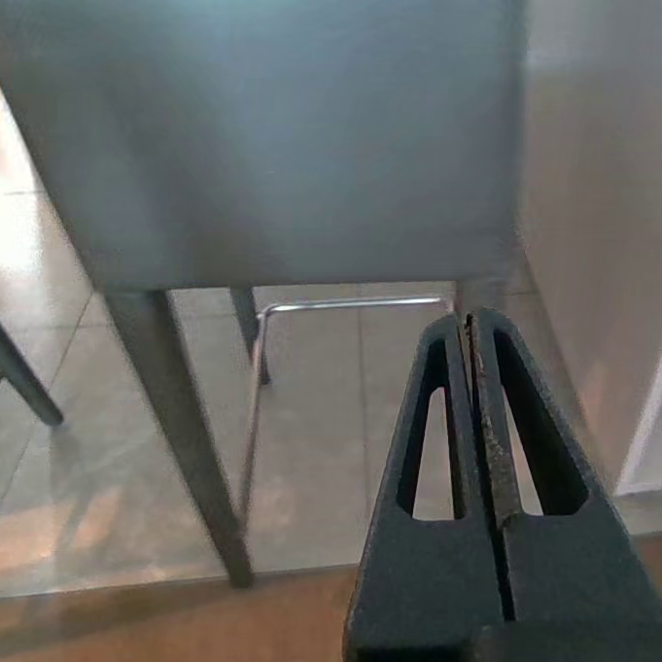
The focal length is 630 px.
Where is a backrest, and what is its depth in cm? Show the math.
Location: (272, 139)
Opposite edges: (27, 144), (517, 144)
Size in pixels = 517 - 27 = 490 px
Actual size ≈ 35.2 cm
Depth = focal length * actual size / size in pixels = 630 * 35.2 / 490 = 45.3 cm
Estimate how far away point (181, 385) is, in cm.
63.8
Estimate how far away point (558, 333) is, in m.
1.09
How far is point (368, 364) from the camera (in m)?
1.20
